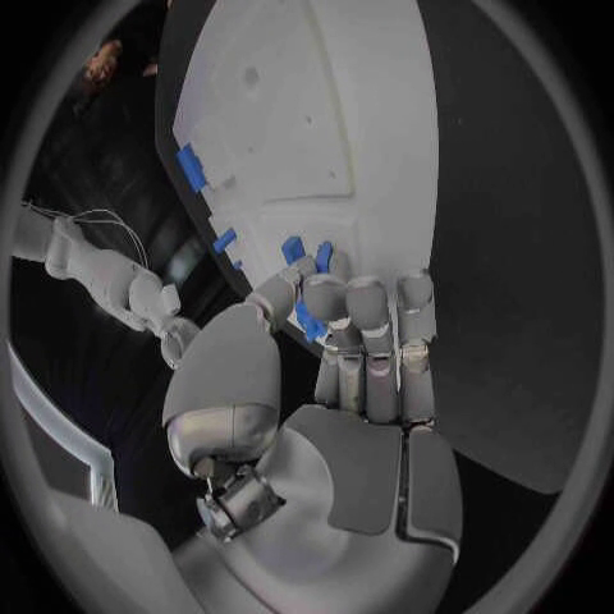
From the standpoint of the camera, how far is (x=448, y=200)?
0.07 m

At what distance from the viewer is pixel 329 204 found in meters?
0.12

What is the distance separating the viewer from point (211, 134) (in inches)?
5.41

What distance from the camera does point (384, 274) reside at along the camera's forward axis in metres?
0.13

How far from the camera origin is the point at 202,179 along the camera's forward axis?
19.8 centimetres

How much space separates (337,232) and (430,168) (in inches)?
2.92

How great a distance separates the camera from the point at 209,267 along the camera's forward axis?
1189 mm

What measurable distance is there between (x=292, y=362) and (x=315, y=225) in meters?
0.63

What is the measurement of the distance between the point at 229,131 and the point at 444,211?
0.19 m

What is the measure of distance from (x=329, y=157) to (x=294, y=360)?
67.5 cm

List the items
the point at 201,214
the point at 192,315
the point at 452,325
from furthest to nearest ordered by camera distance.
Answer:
the point at 192,315 → the point at 201,214 → the point at 452,325

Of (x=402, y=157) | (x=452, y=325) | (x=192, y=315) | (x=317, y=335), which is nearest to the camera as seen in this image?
(x=402, y=157)

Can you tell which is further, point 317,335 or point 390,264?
point 317,335

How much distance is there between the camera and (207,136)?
140 millimetres

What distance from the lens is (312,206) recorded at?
136 mm

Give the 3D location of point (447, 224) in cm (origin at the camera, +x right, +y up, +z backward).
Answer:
(7.9, 3.9, -7.8)

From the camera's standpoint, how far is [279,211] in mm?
166

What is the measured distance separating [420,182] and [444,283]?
0.196 feet

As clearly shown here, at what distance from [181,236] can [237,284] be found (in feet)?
2.31

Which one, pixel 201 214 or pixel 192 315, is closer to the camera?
pixel 201 214

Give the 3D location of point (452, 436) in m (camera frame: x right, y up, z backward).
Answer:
(0.247, -0.182, -0.210)

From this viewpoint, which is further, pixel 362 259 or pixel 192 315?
pixel 192 315

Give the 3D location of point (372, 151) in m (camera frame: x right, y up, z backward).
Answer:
(0.035, 0.071, -0.081)
